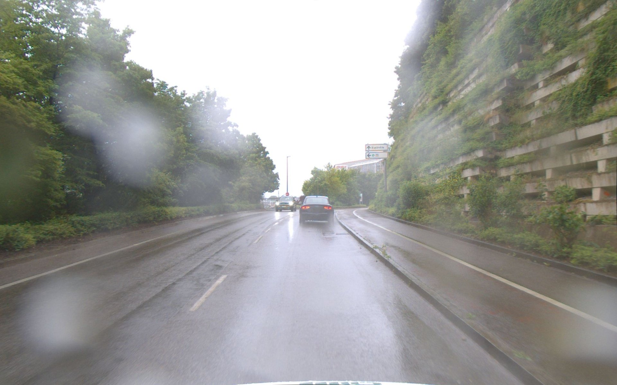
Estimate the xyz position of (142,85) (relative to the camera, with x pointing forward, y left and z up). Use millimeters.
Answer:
(19748, 6524, 3774)

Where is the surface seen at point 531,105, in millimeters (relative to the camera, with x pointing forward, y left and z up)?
(17152, -7192, 2651)

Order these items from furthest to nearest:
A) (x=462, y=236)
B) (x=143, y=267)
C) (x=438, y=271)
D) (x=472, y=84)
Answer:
(x=472, y=84) → (x=462, y=236) → (x=143, y=267) → (x=438, y=271)

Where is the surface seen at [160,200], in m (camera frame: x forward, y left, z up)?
(27.52, 8.14, -0.54)

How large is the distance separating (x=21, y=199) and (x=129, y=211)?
7.85 m

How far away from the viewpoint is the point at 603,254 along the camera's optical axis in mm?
8436

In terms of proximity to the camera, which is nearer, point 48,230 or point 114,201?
point 48,230

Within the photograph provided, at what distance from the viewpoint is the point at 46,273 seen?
9.59 metres

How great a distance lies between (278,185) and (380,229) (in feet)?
151

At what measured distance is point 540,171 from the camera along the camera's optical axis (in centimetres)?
1483

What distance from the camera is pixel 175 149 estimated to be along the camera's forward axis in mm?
20582

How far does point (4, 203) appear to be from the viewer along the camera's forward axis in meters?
13.2

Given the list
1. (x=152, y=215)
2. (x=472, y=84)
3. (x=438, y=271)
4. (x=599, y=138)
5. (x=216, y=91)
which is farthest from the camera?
(x=216, y=91)

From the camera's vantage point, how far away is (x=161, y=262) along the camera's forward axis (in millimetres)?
11441

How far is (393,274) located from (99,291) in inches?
205

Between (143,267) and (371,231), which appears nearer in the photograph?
(143,267)

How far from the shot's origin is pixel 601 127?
38.7 feet

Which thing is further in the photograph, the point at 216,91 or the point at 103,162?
the point at 216,91

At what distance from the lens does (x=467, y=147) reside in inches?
747

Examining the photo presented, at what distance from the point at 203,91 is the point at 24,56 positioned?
69.6 ft

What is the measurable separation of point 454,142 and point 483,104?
1743 millimetres

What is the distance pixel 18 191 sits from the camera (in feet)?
42.2

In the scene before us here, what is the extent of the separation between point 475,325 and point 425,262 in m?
4.76
